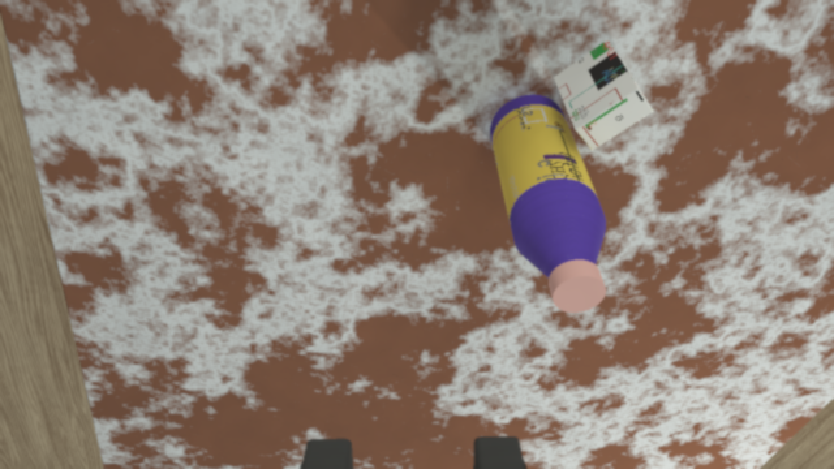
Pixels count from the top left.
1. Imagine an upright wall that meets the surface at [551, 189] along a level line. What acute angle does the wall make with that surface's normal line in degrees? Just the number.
90
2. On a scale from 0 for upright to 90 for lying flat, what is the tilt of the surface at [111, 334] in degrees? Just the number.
90
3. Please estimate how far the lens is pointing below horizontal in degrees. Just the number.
49
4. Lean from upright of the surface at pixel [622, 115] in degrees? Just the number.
90
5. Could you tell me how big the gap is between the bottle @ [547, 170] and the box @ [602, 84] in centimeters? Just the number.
1
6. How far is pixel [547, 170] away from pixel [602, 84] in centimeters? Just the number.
7
